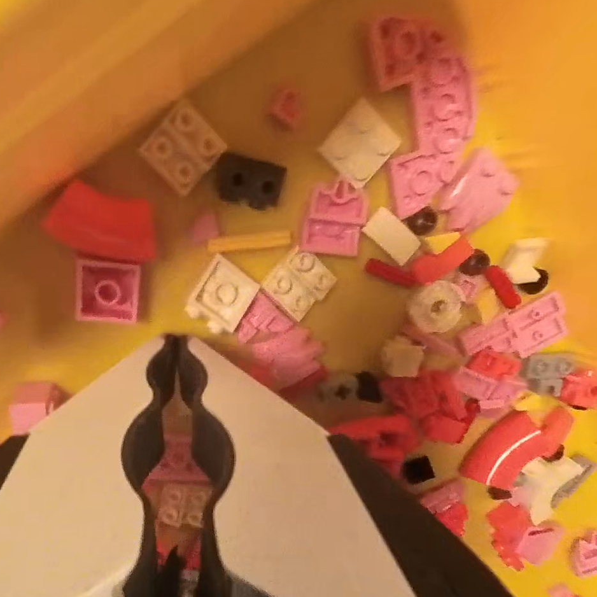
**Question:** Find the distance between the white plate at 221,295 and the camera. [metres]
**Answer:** 0.147 meters.

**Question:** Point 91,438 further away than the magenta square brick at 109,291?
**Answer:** No.

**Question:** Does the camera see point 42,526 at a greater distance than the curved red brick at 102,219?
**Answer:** No.

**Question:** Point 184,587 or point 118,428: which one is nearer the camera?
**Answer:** Point 118,428.

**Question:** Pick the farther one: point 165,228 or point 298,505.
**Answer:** Point 165,228.

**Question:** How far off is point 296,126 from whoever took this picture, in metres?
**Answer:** 0.145 meters.

